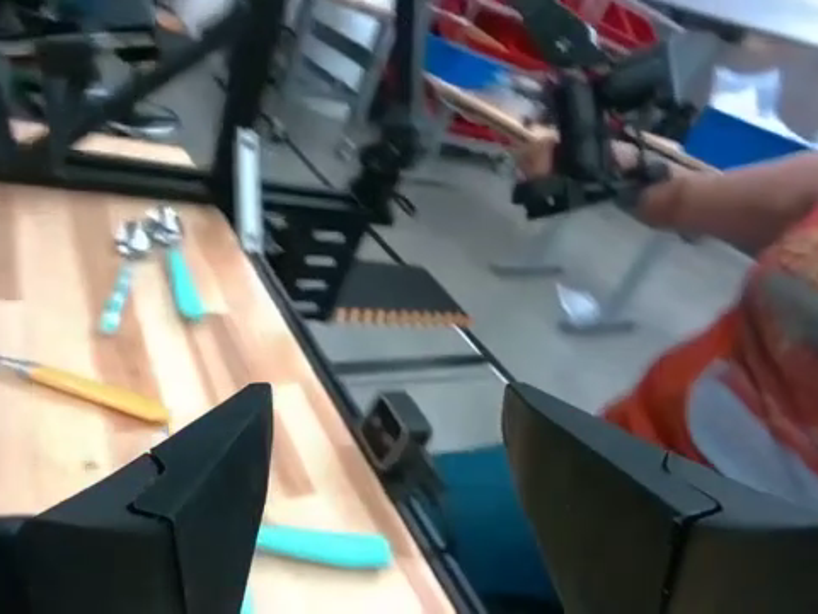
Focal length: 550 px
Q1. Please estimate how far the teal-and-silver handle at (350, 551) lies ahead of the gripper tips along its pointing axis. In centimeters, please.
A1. Approximately 17.6 centimetres

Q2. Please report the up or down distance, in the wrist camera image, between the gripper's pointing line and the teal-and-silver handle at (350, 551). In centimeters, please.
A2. Down by 20.2 centimetres

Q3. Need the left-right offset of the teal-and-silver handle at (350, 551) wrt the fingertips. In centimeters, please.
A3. Left by 0.3 centimetres

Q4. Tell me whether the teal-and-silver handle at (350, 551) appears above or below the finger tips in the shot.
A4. Below

